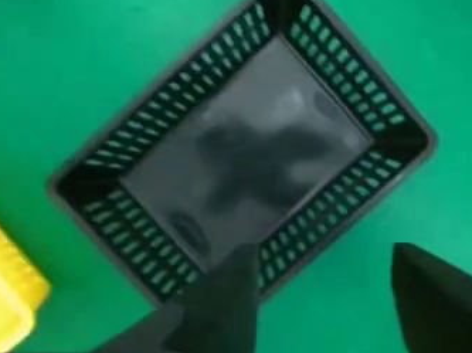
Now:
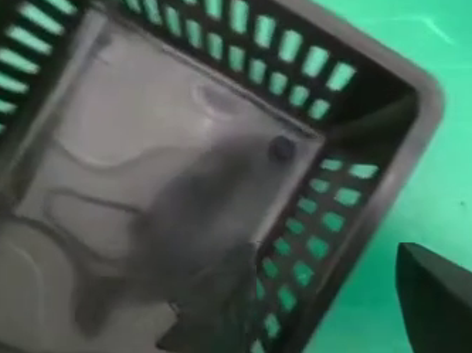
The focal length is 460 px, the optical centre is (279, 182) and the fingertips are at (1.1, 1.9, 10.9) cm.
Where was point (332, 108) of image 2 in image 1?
[385, 129]
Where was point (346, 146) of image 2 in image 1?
[385, 148]
